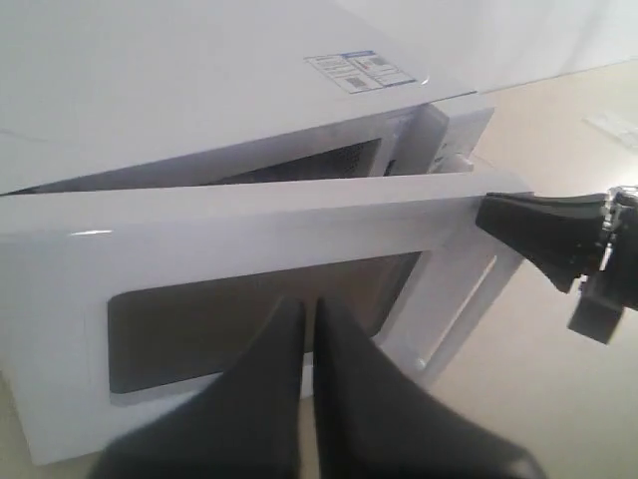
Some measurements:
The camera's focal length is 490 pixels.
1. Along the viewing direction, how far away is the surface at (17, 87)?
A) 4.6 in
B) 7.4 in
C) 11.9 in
C
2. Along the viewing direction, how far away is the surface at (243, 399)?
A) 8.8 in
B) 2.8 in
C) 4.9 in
B
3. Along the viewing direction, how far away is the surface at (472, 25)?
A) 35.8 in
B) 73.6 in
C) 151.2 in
A
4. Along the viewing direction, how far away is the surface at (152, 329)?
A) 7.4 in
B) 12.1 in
B
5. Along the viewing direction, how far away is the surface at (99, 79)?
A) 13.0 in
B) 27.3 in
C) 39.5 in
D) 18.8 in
A
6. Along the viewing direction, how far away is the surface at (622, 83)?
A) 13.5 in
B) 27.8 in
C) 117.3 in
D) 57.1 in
D
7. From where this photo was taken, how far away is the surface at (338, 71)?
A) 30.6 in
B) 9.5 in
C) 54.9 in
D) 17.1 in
D
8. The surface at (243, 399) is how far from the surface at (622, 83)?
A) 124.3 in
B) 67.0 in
B
